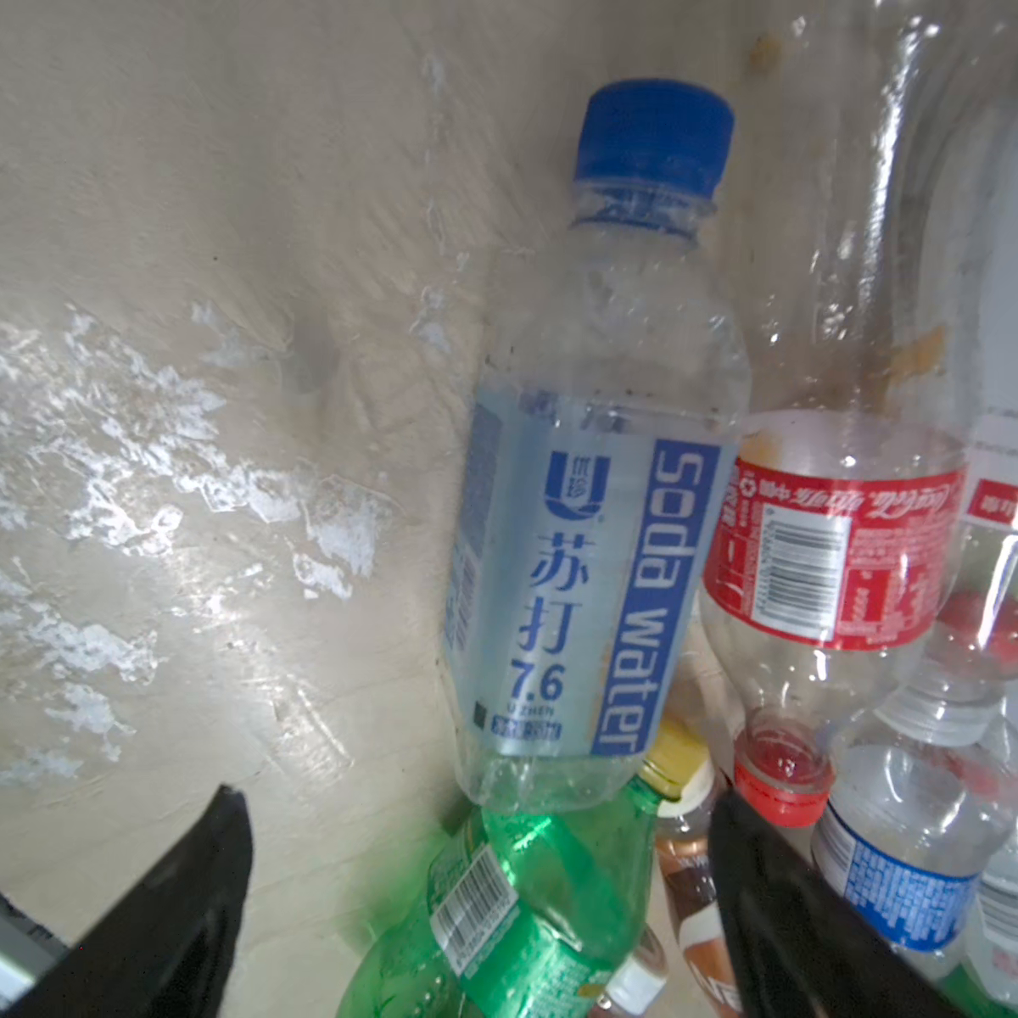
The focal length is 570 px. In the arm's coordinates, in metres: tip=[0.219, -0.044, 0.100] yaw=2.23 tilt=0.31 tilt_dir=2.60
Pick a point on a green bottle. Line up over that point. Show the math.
Green bottle: pixel (513, 942)
Where the gripper would land: (387, 568)
Offset right in the picture ≈ 0.022 m
Offset up in the picture ≈ -0.086 m
Picture right, in the arm's axes = (cos(yaw), sin(yaw)) = (cos(2.23), sin(2.23)) = (-0.612, 0.790)
Picture up, in the arm's axes = (-sin(yaw), cos(yaw)) = (-0.790, -0.612)
Move = offset right × picture right + offset up × picture up = 0.022 × (-0.612, 0.790) + (-0.086) × (-0.790, -0.612) = (0.054, 0.070) m
New position = tip + move = (0.219, -0.044) + (0.054, 0.070) = (0.273, 0.026) m
Distance to move = √(0.054² + 0.070²) = 0.088 m
Lined up already (within 0.02 m)? 0.088 ≥ 0.02, so no
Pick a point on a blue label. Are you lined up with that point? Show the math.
Blue label: pixel (914, 903)
Where the gripper would land: (387, 568)
Offset right in the picture ≈ 0.182 m
Offset up in the picture ≈ -0.129 m
Picture right, in the arm's axes = (cos(yaw), sin(yaw)) = (cos(2.23), sin(2.23)) = (-0.612, 0.790)
Picture up, in the arm's axes = (-sin(yaw), cos(yaw)) = (-0.790, -0.612)
Move = offset right × picture right + offset up × picture up = 0.182 × (-0.612, 0.790) + (-0.129) × (-0.790, -0.612) = (-0.009, 0.223) m
New position = tip + move = (0.219, -0.044) + (-0.009, 0.223) = (0.210, 0.179) m
Distance to move = √((-0.009)² + 0.223²) = 0.223 m
Lined up (within 0.02 m)? 0.223 ≥ 0.02, so no
